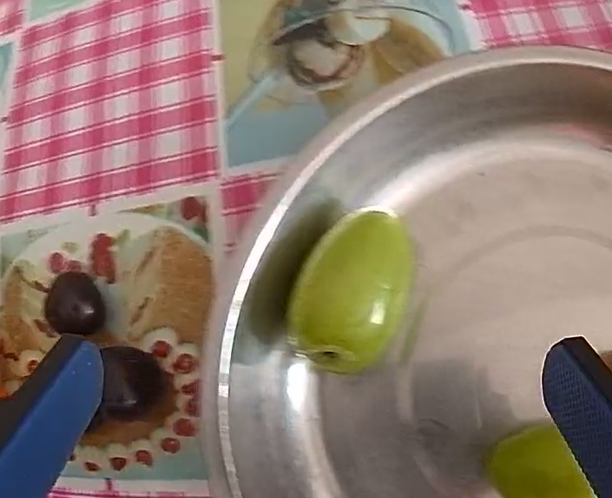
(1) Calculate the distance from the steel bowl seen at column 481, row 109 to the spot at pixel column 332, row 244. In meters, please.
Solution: 0.077 m
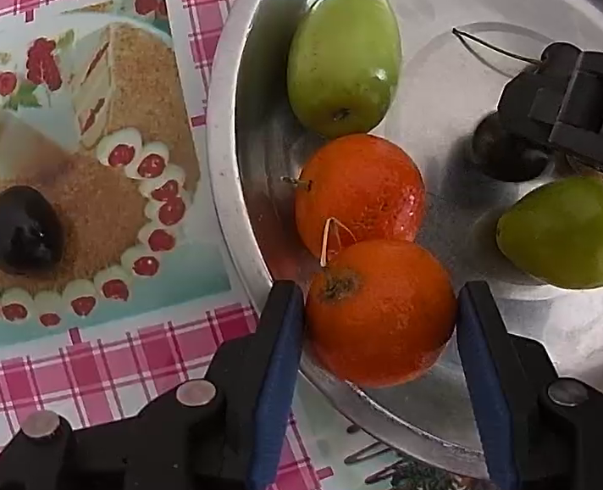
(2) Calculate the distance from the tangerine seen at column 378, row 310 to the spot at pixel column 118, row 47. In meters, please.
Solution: 0.135 m
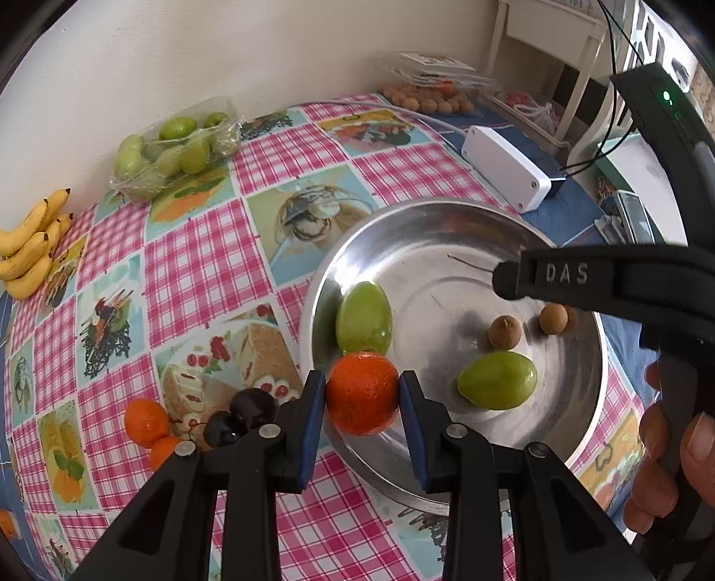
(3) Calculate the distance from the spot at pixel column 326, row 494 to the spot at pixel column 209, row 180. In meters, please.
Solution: 0.341 m
